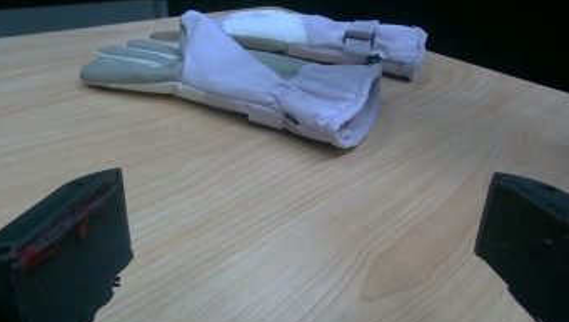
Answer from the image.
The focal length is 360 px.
1. If you measured from the camera, would pixel [357, 64] or pixel [446, 259] be closer? Tell me briefly.
Going with pixel [446, 259].
2. Tell me by how much pixel [296, 135] is farther from the camera than pixel [307, 217]. Tell me briefly.
Roughly 73 millimeters farther from the camera.
3. is pixel [135, 229] more distant from the lens than pixel [207, 186]
no
4. Please determine how far apart pixel [446, 259] and pixel [135, 229] are. Tell me briefly.
Close to 152 millimeters.
